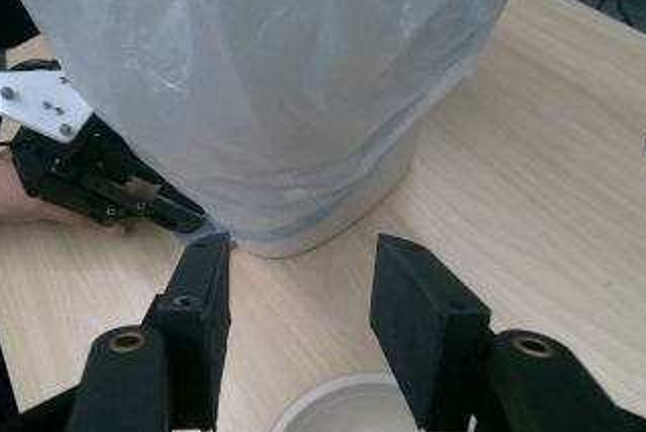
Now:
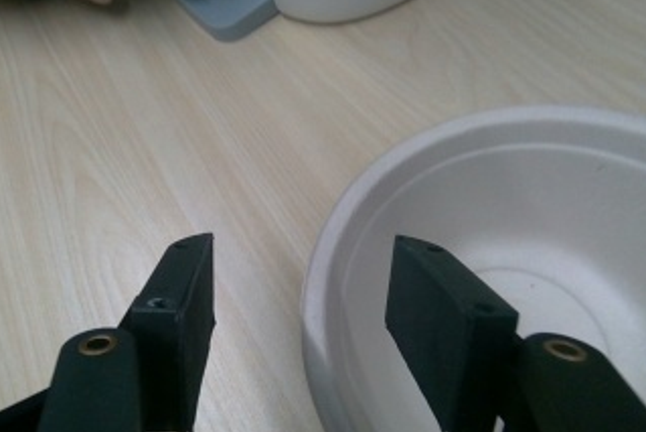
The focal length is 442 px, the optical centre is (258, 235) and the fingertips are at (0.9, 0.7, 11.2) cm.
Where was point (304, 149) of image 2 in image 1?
[258, 357]
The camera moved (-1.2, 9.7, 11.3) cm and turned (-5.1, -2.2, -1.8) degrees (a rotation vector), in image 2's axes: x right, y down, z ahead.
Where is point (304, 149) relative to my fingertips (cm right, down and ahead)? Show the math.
Match in image 1: (258, 357)
Lens distortion: small
Corrected for the turn = (258, 357) rotated by (5.1, 2.2, 1.8) degrees = (272, 316)
Shift in y = 316 − 149 = 167 px
Pixels from centre = 316 − 235 = 81 px
Depth = (focal length × move down − pixels from centre × move ahead) ÷ shift = (442 × 9.7 − 81 × 11.3) ÷ 167 = (4287.4 − 915.3) ÷ 167 = 3372.1 ÷ 167 = 20.2 cm
Right of the camera = (x − centre x) × depth ÷ focal length = (304 − 258) × 20.2 ÷ 442 = 2.1 cm
Down from the camera = (y − centre y) × depth ÷ focal length = (149 − 235) × 20.2 ÷ 442 = -3.9 cm
Offset = (right, down, depth) − fingertips = (2.1, -3.9, 20.2) − (0.9, 0.7, 11.2) = (1.2, -4.6, 9.0) cm
Between the fingers? no
